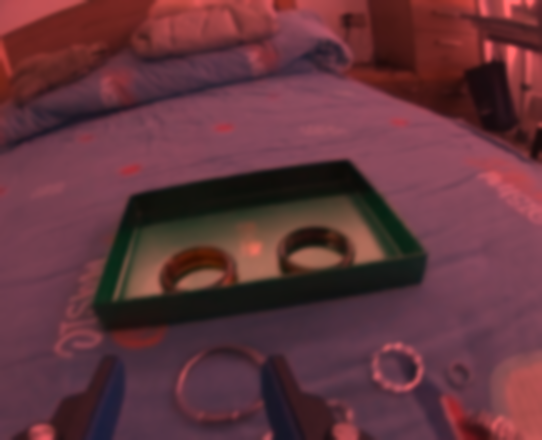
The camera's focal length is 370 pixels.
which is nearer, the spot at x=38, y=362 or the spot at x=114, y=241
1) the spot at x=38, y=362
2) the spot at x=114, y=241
1
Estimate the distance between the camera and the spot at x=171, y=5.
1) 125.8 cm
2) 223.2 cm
1
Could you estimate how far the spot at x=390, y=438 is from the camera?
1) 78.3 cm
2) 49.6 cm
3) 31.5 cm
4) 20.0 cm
4
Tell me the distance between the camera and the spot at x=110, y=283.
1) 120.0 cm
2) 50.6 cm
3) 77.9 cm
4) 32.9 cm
4
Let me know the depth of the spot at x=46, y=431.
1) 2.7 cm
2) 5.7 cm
2
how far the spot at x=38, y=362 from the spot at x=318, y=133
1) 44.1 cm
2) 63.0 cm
2
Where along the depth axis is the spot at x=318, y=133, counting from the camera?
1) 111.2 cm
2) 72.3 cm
2
